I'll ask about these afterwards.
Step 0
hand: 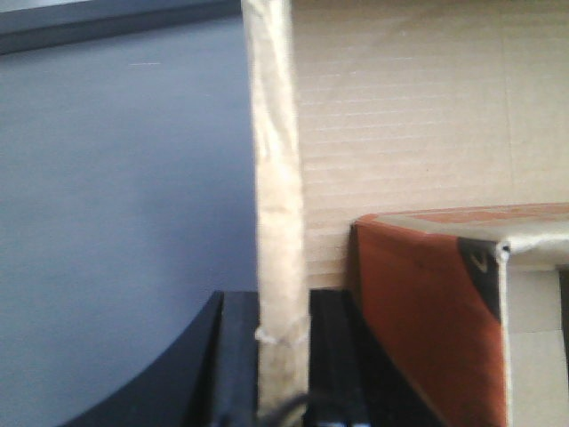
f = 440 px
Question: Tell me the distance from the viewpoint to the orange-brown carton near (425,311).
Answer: 0.132 m

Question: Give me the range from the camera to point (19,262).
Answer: 0.514 m

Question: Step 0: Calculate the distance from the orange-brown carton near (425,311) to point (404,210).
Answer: 0.127 m

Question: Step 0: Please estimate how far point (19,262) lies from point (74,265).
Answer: 0.060 m

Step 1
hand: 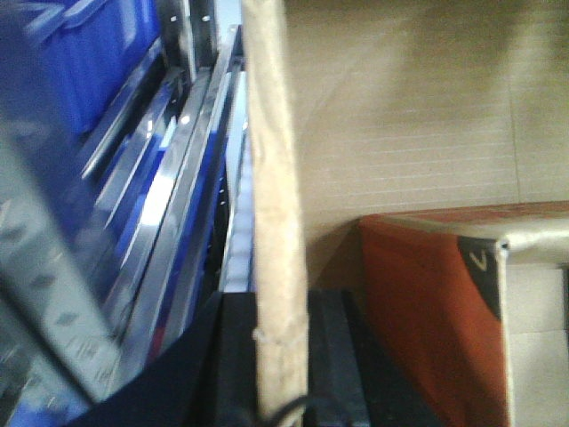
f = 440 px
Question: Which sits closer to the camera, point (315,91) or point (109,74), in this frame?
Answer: Point (315,91)

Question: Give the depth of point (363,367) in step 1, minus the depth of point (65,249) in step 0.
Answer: -0.450 m

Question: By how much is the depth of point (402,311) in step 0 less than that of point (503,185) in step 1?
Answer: 0.114 m

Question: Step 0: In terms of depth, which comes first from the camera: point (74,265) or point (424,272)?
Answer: Point (424,272)

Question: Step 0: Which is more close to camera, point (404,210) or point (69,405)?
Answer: Point (404,210)

